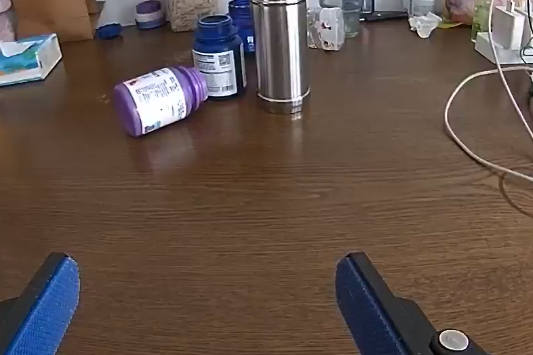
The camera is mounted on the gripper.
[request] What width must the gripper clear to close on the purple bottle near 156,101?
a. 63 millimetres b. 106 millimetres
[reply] a
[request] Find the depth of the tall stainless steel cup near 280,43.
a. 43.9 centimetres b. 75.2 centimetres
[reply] a
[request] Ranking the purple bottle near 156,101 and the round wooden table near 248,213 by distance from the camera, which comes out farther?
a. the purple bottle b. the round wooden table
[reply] a
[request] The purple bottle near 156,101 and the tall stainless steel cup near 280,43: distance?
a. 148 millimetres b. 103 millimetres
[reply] a
